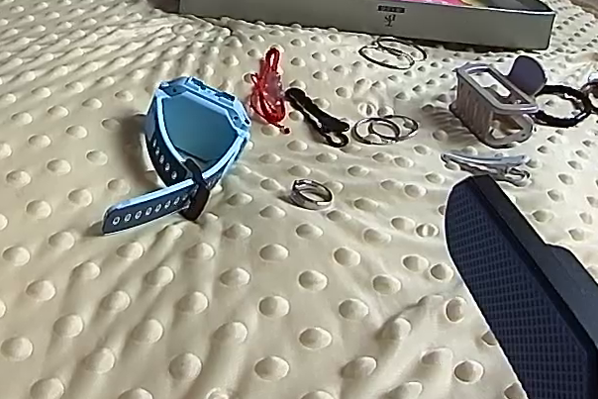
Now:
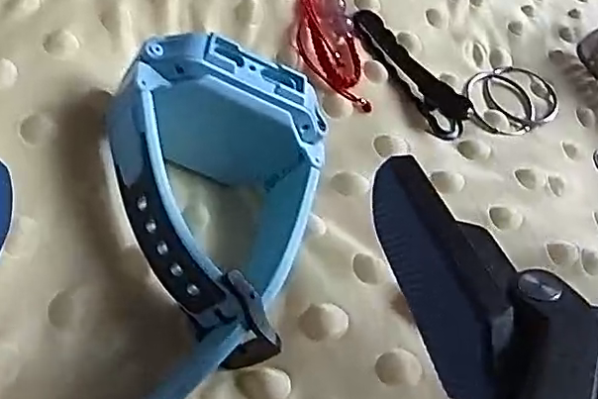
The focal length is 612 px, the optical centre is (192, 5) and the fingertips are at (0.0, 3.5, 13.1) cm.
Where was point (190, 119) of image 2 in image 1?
[180, 115]
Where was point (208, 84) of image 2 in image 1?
[186, 96]
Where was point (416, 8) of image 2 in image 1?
[329, 88]
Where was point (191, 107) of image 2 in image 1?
[178, 107]
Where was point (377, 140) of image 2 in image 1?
[289, 144]
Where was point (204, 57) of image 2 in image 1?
[185, 85]
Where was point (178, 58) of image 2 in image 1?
[174, 86]
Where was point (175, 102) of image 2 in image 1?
[171, 105]
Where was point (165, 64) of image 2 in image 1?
[168, 88]
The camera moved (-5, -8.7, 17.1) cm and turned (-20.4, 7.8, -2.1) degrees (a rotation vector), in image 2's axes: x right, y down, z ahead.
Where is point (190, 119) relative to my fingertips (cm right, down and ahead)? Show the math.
Match in image 1: (180, 115)
Lens distortion: small
Corrected for the turn = (180, 115) rotated by (20.4, -7.8, 2.1) degrees = (95, -108)
Disparity in y = -108 - 119 = -227 px
Pixels from centre = -108 - 5 = -113 px
Depth = (focal length * move down - pixels from centre * move ahead) / disparity = (612 * (-8.7) - (-113) * 17.1) / (-227) = (-5324.4 - (-1932.3)) / (-227) = -3392.1 / (-227) = 14.9 cm
Right of the camera = (x - centre x) * depth / focal length = (190 - 192) * 14.9 / 612 = 0.0 cm
Down from the camera = (y - centre y) * depth / focal length = (119 - 5) * 14.9 / 612 = 2.8 cm
From the fingertips = (right, down, depth) - fingertips = (0.0, 2.8, 14.9) - (0.0, 3.5, 13.1) = (0.0, -0.7, 1.8) cm
Would the fingertips close on that exact spot? no
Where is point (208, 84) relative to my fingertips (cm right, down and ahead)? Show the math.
Match in image 1: (186, 96)
Lens distortion: small
Corrected for the turn = (186, 96) rotated by (20.4, -7.8, 2.1) degrees = (101, -127)
Disparity in y = -127 - 84 = -211 px
Pixels from centre = -127 - 5 = -132 px
Depth = (focal length * move down - pixels from centre * move ahead) / disparity = (612 * (-8.7) - (-132) * 17.1) / (-211) = (-5324.4 - (-2257.2)) / (-211) = -3067.2 / (-211) = 14.5 cm
Right of the camera = (x - centre x) * depth / focal length = (208 - 192) * 14.5 / 612 = 0.4 cm
Down from the camera = (y - centre y) * depth / focal length = (84 - 5) * 14.5 / 612 = 1.9 cm
From the fingertips = (right, down, depth) - fingertips = (0.4, 1.9, 14.5) - (0.0, 3.5, 13.1) = (0.4, -1.6, 1.4) cm
Would the fingertips close on that exact spot? no
